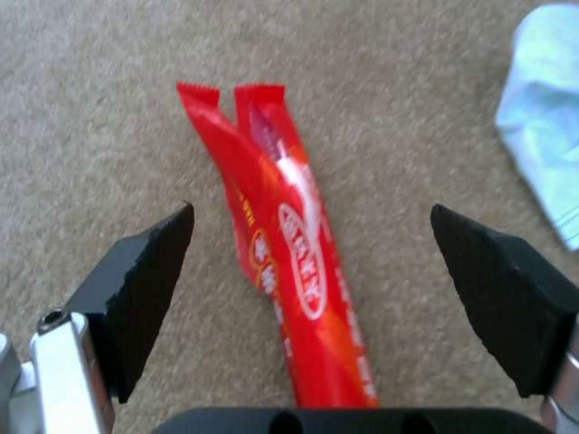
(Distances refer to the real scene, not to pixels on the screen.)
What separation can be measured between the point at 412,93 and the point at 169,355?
0.190 m

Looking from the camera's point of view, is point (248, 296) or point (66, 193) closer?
point (248, 296)

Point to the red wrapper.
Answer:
(289, 252)

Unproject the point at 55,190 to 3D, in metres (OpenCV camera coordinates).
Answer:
(-0.154, -0.013, 0.189)

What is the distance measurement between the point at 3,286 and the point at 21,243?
20mm

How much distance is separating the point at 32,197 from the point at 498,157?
294mm

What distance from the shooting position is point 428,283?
0.474 ft

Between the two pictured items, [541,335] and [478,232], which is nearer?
[541,335]

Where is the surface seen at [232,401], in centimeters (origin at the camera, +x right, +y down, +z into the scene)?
(-2.6, 6.4, 13.2)

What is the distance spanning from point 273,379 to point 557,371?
102mm

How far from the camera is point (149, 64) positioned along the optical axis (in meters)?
0.229

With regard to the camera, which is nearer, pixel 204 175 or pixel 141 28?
pixel 204 175

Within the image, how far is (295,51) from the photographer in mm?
219

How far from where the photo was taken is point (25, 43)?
0.838 feet

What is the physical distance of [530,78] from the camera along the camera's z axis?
6.27 inches

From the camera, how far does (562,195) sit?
148 mm

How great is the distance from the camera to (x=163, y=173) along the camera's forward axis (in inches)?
7.32

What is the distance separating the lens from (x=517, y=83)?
6.39 inches
